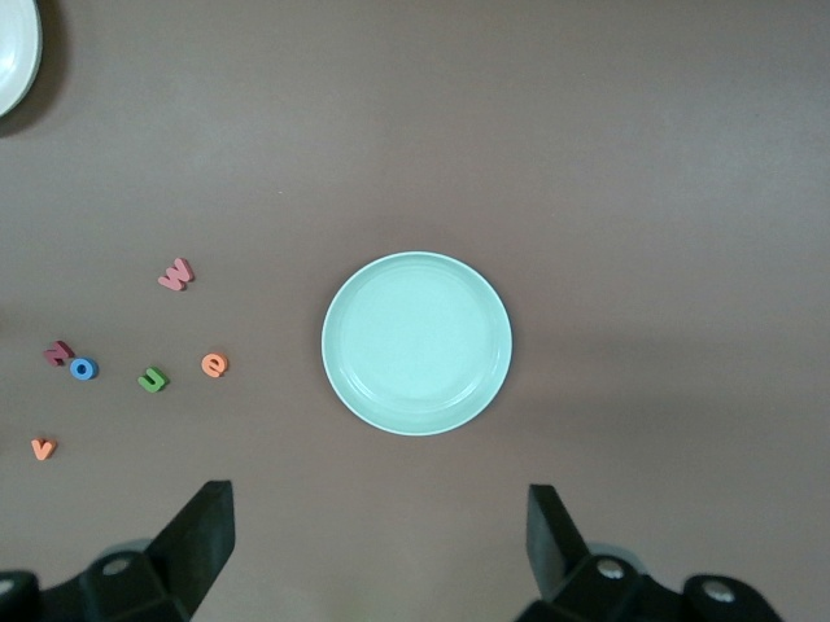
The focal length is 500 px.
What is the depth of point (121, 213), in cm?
52.8
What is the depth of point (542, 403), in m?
0.560
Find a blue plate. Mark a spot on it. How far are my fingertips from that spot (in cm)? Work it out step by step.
Where the fingertips would meet: at (385, 495), depth ~ 16.4 cm
Blue plate: at (416, 329), depth ~ 54.0 cm
Forward = object depth - fingertip depth = 54.0 - 16.4 = 37.6 cm
Right of the fingertips ~ 0.9 cm
Down from the fingertips ~ -4.2 cm
Total distance = sqrt(forward**2 + right**2 + down**2) = sqrt(37.6**2 + 0.9**2 + (-4.2)**2) = 37.8 cm
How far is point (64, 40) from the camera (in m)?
0.496
